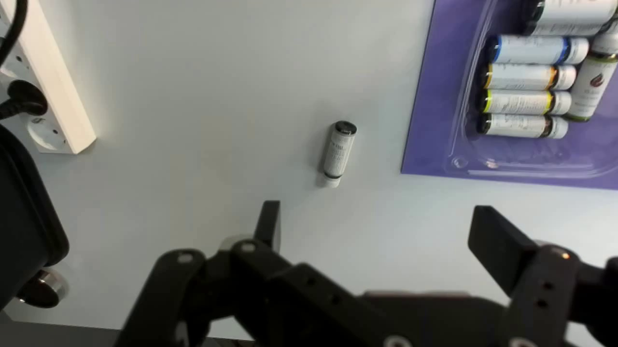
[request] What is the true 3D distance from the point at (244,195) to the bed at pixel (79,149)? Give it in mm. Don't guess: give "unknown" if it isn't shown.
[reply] unknown
